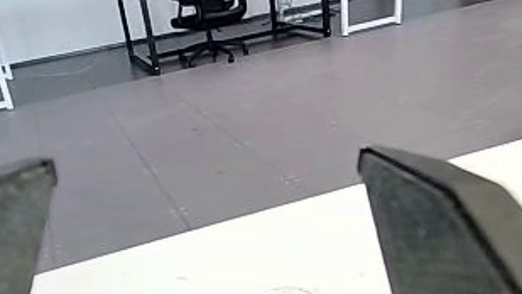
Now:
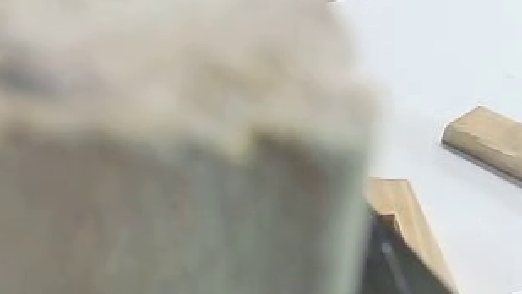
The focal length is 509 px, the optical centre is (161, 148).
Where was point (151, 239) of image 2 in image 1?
out of view
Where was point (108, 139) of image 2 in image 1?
out of view
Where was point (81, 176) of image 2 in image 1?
out of view
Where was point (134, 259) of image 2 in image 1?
out of view
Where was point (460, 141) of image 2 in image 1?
out of view
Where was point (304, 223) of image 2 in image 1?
out of view
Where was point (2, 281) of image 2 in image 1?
out of view
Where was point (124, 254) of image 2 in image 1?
out of view
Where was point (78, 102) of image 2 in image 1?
out of view
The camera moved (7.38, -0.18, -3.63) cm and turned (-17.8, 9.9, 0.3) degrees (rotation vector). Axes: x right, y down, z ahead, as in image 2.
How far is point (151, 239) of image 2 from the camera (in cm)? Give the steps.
Same point in image 1: out of view, so can't triangulate
Depth ≈ 4.8 cm
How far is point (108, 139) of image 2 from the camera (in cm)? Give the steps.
Same point in image 1: out of view, so can't triangulate
Depth ≈ 4.7 cm
